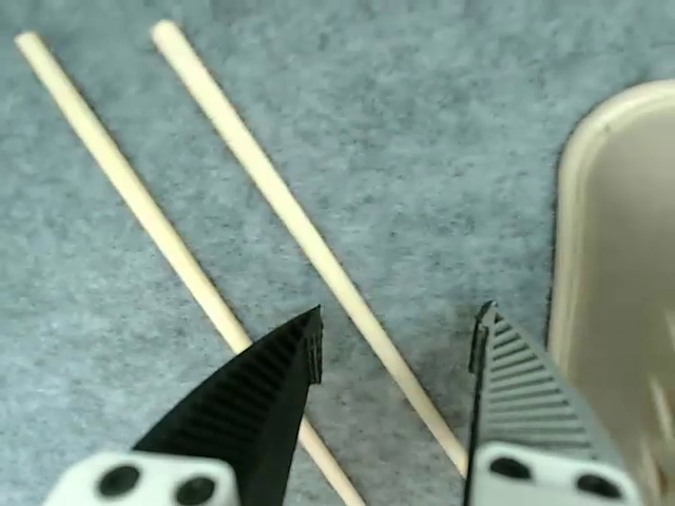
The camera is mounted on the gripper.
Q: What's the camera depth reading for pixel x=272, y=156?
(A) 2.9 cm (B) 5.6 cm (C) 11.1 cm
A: C
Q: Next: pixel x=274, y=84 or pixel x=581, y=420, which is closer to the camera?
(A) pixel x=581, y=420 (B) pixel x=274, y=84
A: A
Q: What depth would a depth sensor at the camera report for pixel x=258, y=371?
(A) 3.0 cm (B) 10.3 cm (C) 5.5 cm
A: B
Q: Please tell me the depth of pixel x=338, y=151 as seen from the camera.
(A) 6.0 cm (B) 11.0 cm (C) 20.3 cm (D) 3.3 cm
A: B
